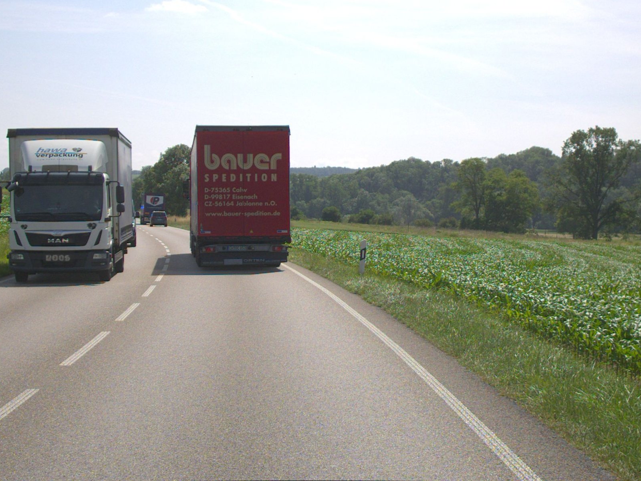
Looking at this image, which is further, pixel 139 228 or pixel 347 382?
pixel 139 228

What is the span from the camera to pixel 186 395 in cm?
1174

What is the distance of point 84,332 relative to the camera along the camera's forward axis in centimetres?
1794

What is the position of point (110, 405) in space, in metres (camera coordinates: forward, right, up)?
(10.94, -1.67, -1.31)

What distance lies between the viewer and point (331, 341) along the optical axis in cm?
1668

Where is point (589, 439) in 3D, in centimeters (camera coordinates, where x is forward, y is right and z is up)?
(932, 182, -134)

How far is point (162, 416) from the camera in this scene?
10.4 m

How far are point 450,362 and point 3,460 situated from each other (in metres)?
6.73

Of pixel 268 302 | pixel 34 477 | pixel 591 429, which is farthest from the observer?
pixel 268 302

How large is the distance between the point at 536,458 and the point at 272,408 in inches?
107

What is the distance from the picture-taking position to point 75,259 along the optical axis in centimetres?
3171

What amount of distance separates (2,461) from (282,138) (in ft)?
92.9

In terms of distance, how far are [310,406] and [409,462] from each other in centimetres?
256

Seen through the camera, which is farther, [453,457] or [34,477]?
[453,457]

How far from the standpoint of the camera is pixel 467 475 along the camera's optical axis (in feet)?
26.9

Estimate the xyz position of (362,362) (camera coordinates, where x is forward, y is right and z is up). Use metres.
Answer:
(14.24, 0.44, -1.26)

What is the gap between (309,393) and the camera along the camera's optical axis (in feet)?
38.8

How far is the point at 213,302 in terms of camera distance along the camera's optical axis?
23.5 m

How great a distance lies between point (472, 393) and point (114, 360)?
431cm

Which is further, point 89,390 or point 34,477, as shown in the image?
point 89,390

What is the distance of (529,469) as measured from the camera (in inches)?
328

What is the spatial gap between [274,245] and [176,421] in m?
26.6

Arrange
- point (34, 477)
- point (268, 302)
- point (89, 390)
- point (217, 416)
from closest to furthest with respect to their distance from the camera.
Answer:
1. point (34, 477)
2. point (217, 416)
3. point (89, 390)
4. point (268, 302)
